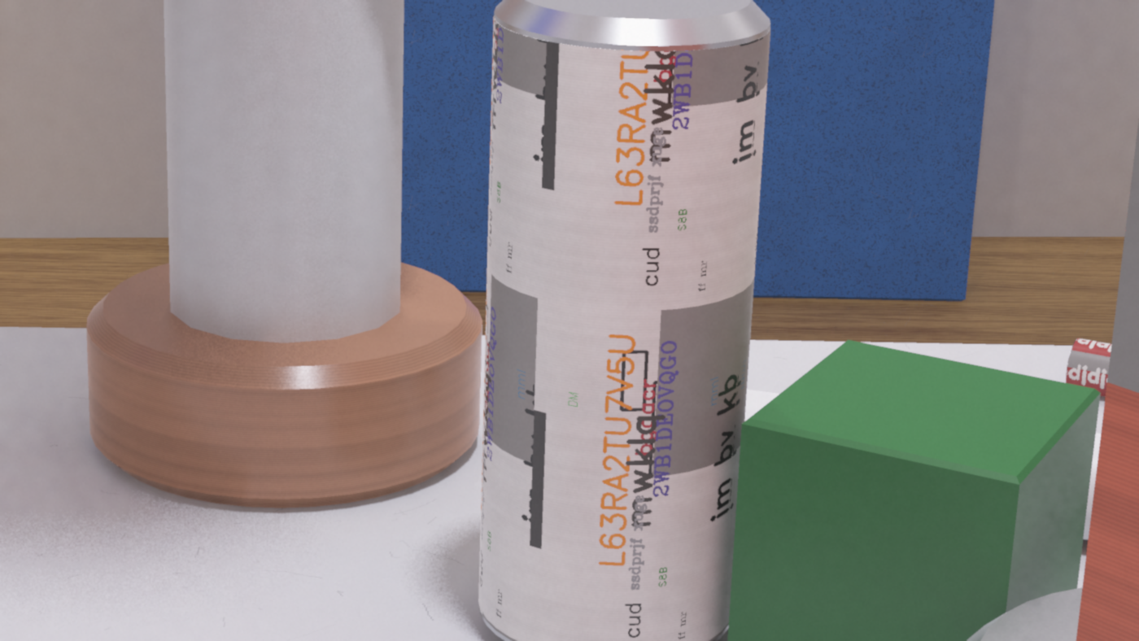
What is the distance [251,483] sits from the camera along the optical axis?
1.751ft

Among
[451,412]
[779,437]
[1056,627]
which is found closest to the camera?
[1056,627]

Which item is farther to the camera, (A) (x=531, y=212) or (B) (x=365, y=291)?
(B) (x=365, y=291)

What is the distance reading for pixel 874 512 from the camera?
1.457 feet

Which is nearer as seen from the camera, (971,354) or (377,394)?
(377,394)

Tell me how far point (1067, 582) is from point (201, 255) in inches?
8.29

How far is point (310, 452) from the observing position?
0.53m

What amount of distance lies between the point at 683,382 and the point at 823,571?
0.05 metres

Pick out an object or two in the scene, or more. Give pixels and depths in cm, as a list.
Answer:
- cube (907, 499): 44.0 cm

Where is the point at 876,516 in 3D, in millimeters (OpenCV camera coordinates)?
(59, 38, 444)

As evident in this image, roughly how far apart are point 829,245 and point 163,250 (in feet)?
2.56

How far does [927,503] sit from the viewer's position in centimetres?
43.9

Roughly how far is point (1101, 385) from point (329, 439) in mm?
217

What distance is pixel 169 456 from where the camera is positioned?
53.7 cm

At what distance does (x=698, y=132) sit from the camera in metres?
0.43

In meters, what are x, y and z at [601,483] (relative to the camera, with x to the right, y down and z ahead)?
(0.006, 0.032, 0.450)

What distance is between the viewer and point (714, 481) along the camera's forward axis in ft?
1.51

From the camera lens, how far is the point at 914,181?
2.62 meters
